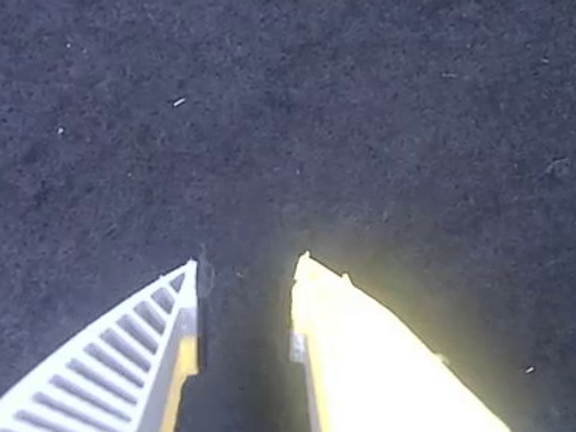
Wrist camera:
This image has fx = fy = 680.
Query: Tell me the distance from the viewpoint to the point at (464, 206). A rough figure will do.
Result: 16 cm
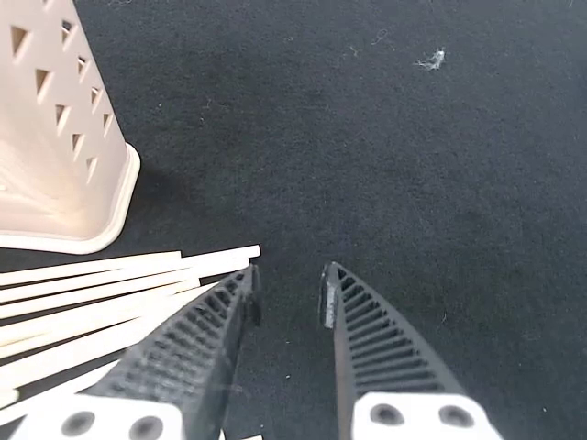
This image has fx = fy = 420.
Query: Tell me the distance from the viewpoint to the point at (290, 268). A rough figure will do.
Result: 21 cm
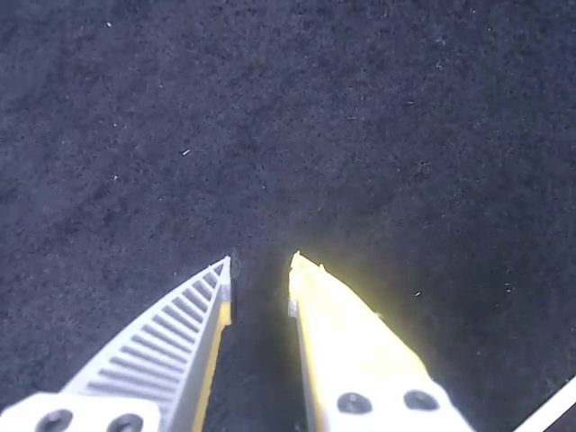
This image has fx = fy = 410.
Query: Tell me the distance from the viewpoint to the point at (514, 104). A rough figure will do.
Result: 16 cm
